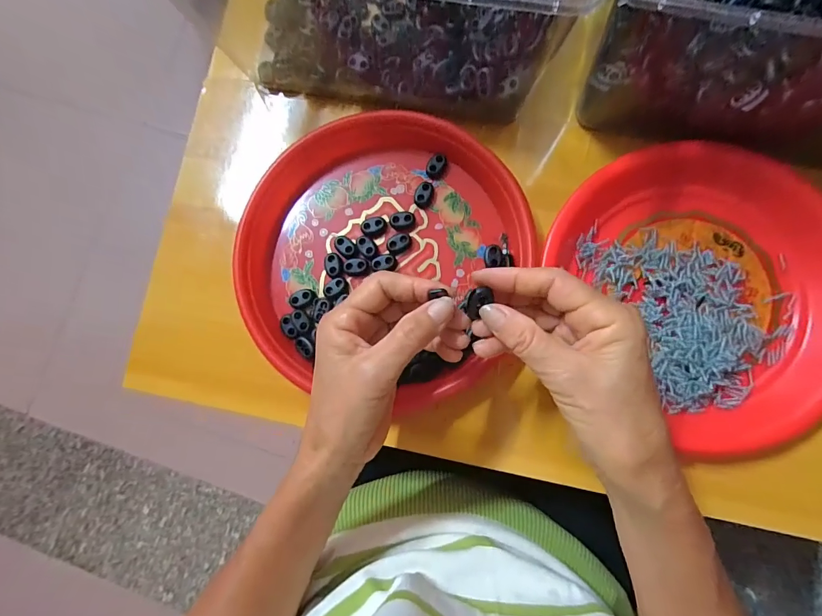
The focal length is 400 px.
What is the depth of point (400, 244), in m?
0.345
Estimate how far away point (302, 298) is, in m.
0.344
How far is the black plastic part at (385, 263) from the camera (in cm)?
34.4
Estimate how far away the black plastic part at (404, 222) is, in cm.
34.9
